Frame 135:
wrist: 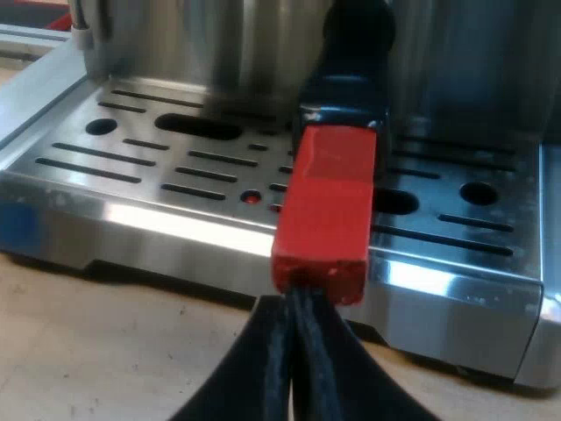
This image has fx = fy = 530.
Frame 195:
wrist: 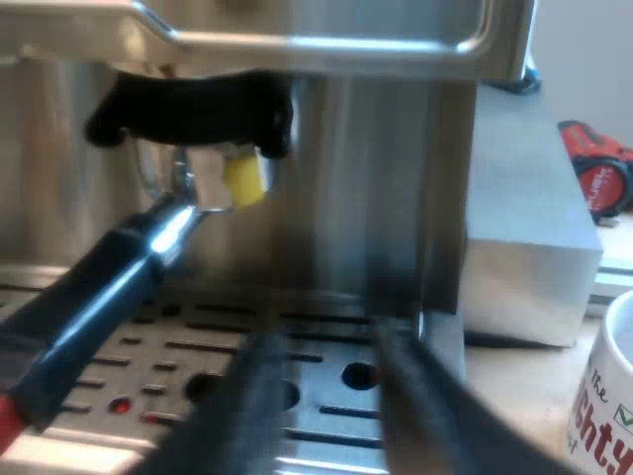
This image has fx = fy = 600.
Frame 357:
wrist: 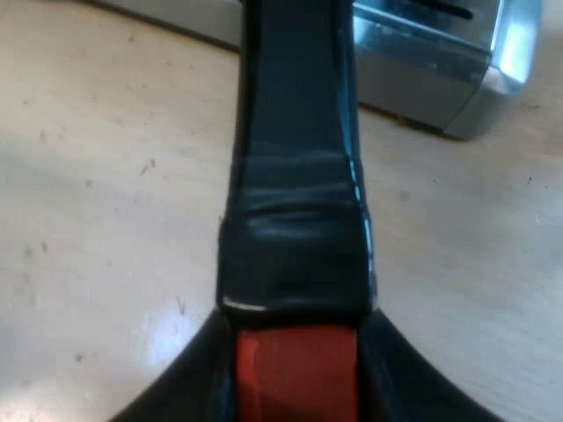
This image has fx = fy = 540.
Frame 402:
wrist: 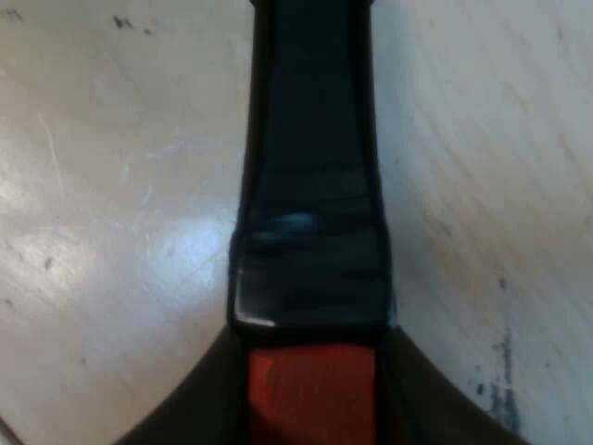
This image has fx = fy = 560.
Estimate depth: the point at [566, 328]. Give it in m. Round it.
0.14
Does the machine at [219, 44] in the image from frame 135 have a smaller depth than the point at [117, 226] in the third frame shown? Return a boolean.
false
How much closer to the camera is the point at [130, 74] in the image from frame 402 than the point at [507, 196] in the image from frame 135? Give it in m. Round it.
0.13
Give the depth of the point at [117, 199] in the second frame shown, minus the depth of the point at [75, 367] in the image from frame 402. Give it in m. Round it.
0.21
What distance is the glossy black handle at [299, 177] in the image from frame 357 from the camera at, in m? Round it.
0.10
